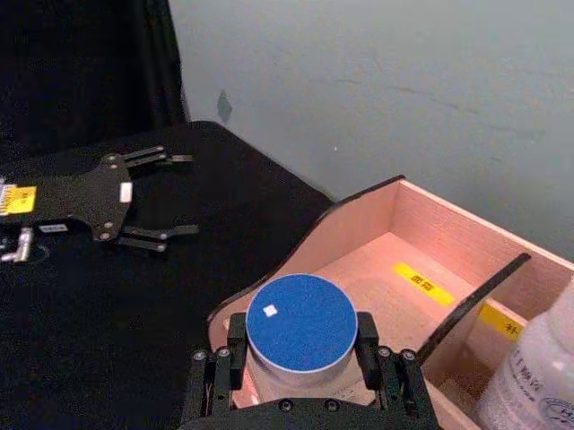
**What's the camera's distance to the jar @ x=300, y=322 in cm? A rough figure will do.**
Roughly 15 cm.

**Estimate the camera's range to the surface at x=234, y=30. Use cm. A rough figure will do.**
It's 59 cm away.

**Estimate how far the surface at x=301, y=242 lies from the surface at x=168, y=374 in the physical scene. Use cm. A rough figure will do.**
I get 17 cm.

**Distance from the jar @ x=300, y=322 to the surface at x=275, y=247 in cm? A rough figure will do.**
Somewhere around 29 cm.

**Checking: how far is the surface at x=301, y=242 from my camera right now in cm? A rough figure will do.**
Roughly 26 cm.

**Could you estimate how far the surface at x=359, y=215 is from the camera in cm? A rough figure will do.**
28 cm from the camera.

